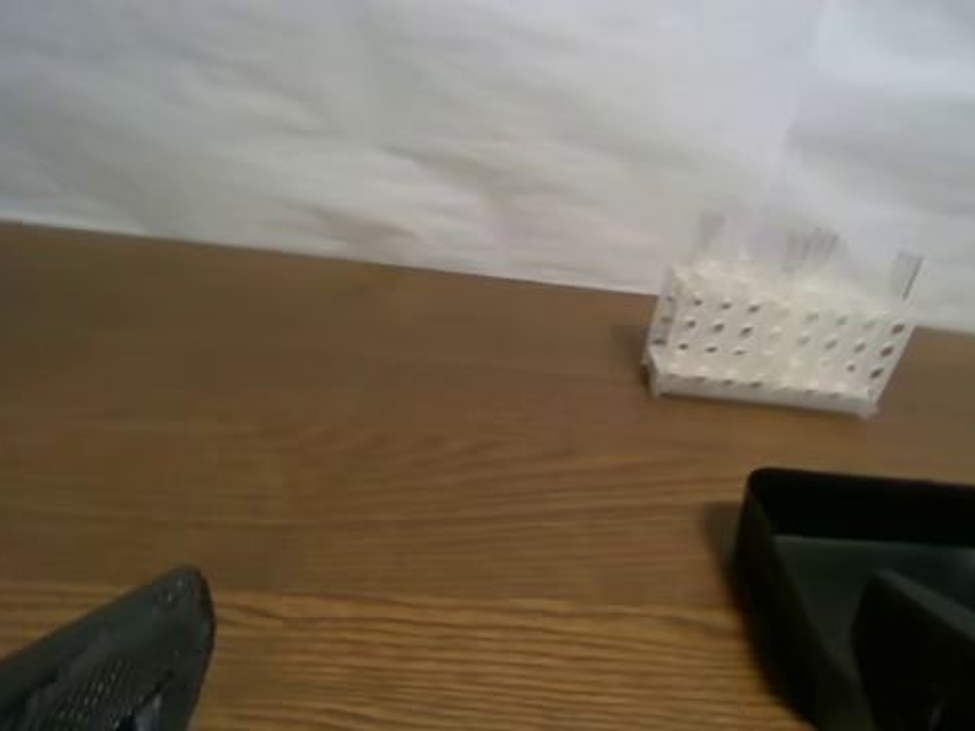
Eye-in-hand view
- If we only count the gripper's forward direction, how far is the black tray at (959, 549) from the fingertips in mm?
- 232 millimeters
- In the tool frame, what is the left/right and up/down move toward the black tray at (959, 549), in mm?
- Right 246 millimeters, then down 191 millimeters
